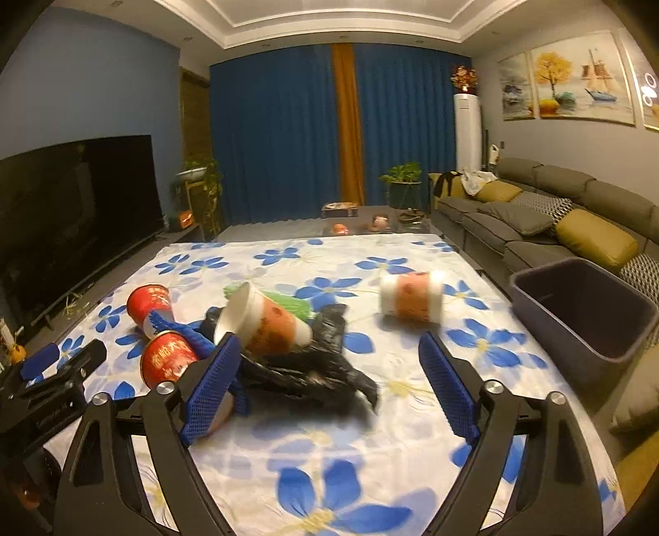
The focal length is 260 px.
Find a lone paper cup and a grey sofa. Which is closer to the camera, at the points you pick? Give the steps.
Lone paper cup: pixel (412, 303), depth ≈ 29.5 cm
Grey sofa: pixel (489, 230), depth ≈ 150.3 cm
Compare the depths: 29.5 < 150.3
Closer to the camera: lone paper cup
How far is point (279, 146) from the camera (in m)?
2.984
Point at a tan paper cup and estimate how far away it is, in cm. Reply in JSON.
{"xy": [264, 326], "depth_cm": 21.9}
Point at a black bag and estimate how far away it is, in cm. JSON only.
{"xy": [313, 371], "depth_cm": 21.2}
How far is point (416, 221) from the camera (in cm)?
94.3
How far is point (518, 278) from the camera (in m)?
0.315
